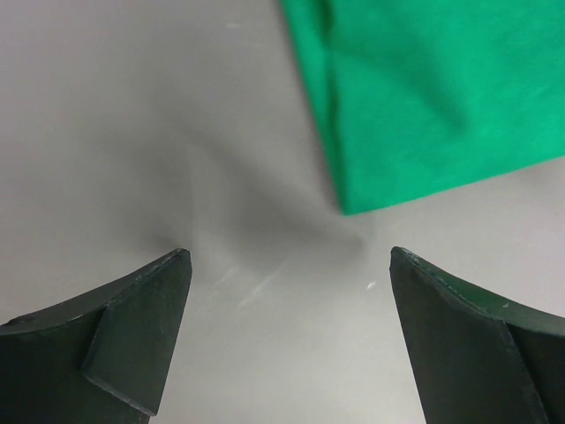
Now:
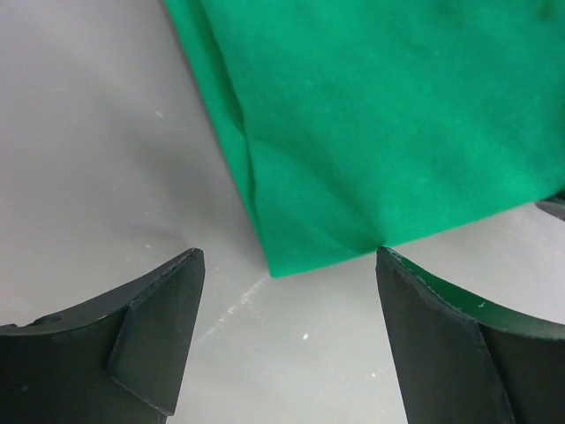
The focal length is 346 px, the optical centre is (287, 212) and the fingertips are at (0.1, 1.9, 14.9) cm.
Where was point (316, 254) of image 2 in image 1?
[401, 186]
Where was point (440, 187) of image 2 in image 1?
[555, 101]
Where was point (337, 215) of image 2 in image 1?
[432, 137]
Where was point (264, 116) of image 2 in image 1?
[361, 18]
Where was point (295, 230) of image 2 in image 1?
[382, 155]
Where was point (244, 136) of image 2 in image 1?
[327, 49]
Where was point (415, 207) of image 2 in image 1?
[520, 125]
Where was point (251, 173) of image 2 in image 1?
[332, 93]
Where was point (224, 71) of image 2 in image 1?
out of view
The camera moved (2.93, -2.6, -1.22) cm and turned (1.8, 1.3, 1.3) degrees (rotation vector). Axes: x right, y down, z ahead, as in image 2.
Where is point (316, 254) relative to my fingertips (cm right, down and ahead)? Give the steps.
In image 1: (401, 186)
Lens distortion: small
Corrected for the turn = (401, 186) rotated by (-1.8, -1.3, -1.3) degrees = (392, 195)
Disparity in x = 392 − 316 = 76 px
Pixels from centre = 392 − 287 = 105 px
Depth = (focal length × move right − pixels from centre × move ahead) ÷ disparity = (346 × 2.93 − 105 × (-1.22)) ÷ 76 = (1013.78 − (-128.1)) ÷ 76 = 1141.88 ÷ 76 = 15.0 cm
Right of the camera = (x − centre x) × depth ÷ focal length = (316 − 287) × 15.0 ÷ 346 = 1.3 cm
Down from the camera = (y − centre y) × depth ÷ focal length = (254 − 212) × 15.0 ÷ 346 = 1.8 cm
From the fingertips = (right, down, depth) − fingertips = (1.3, 1.8, 15.0) − (0.1, 1.9, 14.9) = (1.2, -0.1, 0.1) cm
Between the fingers? yes
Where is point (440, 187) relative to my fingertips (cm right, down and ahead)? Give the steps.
In image 1: (555, 101)
Lens distortion: small
Corrected for the turn = (555, 101) rotated by (-1.8, -1.3, -1.3) degrees = (538, 109)
Disparity in x = 538 − 440 = 98 px
Pixels from centre = 538 − 287 = 251 px
Depth = (focal length × move right − pixels from centre × move ahead) ÷ disparity = (346 × 2.93 − 251 × (-1.22)) ÷ 98 = (1013.78 − (-306.22)) ÷ 98 = 1320 ÷ 98 = 13.5 cm
Right of the camera = (x − centre x) × depth ÷ focal length = (440 − 287) × 13.5 ÷ 346 = 6.0 cm
Down from the camera = (y − centre y) × depth ÷ focal length = (187 − 212) × 13.5 ÷ 346 = -1.0 cm
From the fingertips = (right, down, depth) − fingertips = (6.0, -1.0, 13.5) − (0.1, 1.9, 14.9) = (5.9, -2.9, -1.4) cm
Between the fingers? no
